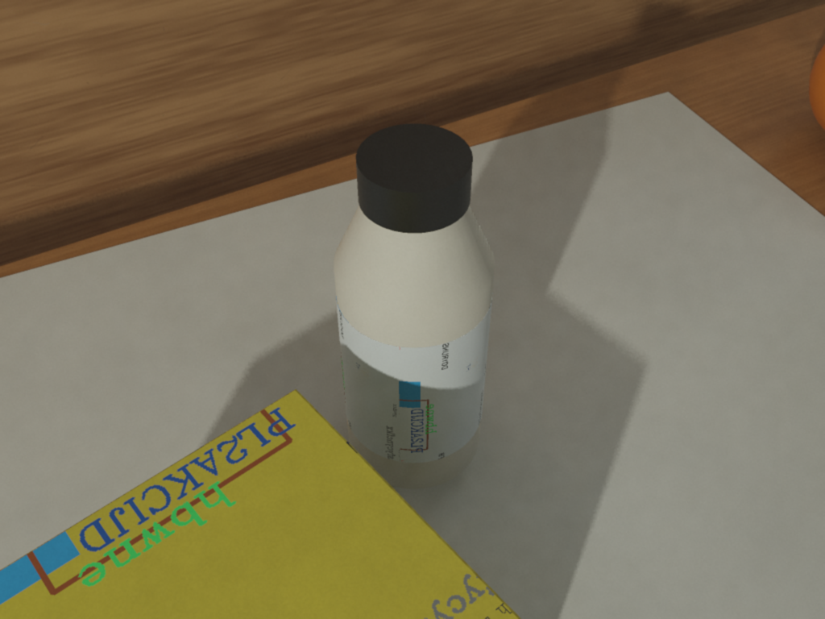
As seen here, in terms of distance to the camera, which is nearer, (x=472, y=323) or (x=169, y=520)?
(x=169, y=520)

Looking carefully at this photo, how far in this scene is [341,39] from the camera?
0.716 metres

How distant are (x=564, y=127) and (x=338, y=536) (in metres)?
0.296

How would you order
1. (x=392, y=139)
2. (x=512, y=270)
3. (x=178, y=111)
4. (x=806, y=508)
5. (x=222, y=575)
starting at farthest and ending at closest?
(x=178, y=111) → (x=512, y=270) → (x=806, y=508) → (x=392, y=139) → (x=222, y=575)

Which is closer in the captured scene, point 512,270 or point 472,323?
point 472,323

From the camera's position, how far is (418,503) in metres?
0.289

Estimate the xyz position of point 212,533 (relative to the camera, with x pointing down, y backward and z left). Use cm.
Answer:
(5.1, -19.9, 4.5)

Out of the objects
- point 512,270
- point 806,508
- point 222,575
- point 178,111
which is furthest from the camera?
point 178,111

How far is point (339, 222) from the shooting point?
0.390m

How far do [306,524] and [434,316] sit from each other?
2.58 inches

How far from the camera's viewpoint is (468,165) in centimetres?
22.2

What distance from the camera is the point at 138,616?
185 mm

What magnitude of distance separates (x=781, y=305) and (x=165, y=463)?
24.4cm

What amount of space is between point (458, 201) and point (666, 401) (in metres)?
0.139

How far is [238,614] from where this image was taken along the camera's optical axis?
18.6 centimetres

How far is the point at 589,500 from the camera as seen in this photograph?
0.289 meters

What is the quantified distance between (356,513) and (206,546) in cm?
3.4

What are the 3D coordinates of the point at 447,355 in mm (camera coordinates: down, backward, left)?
(13, -248, -10)

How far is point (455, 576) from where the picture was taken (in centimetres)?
19.2

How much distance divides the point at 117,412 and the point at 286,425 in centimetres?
12.0

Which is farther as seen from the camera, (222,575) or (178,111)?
(178,111)

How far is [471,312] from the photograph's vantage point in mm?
242

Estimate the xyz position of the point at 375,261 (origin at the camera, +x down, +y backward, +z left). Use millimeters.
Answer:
(-13, -232, 10)
